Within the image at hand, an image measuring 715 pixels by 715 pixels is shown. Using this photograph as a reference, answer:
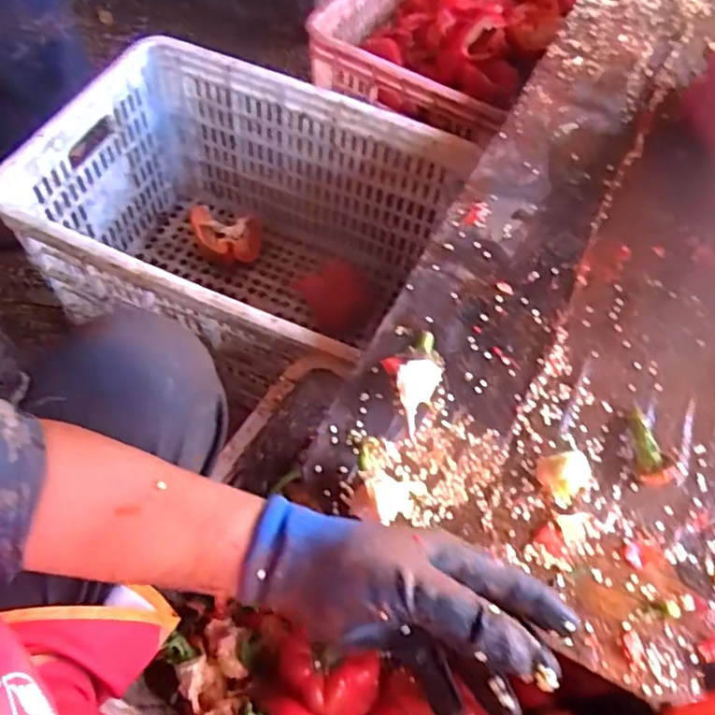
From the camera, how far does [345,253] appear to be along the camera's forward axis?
100.8cm

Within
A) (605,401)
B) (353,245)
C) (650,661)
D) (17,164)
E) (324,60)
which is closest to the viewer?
(650,661)

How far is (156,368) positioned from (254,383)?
15.64 inches

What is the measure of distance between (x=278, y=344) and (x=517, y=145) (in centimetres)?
33.9

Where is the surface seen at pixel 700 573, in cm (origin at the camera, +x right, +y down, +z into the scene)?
(25.4, 16.0, 46.3)

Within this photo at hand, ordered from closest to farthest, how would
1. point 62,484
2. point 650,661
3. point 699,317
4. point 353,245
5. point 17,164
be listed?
point 62,484 → point 650,661 → point 699,317 → point 17,164 → point 353,245

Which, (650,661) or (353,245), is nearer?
(650,661)

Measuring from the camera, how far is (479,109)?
809 mm

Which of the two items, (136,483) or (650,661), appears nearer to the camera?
(136,483)

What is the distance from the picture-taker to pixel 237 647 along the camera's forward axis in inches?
23.30

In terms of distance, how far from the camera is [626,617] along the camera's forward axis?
1.462 ft

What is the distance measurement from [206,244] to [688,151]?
65.8 centimetres

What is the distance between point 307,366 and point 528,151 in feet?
1.109

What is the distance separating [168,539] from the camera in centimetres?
33.9

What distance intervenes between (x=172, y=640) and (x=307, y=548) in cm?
33.4

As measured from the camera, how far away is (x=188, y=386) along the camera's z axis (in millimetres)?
424

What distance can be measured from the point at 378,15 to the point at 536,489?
0.860 m

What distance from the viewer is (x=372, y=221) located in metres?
0.931

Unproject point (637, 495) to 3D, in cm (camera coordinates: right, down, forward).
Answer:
(21.7, 10.7, 48.0)

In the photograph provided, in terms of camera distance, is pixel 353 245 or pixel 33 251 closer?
pixel 33 251

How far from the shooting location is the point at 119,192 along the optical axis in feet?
2.874

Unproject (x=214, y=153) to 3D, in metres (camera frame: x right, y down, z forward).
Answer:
(-0.225, -0.320, 0.944)

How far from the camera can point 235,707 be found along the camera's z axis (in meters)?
0.575
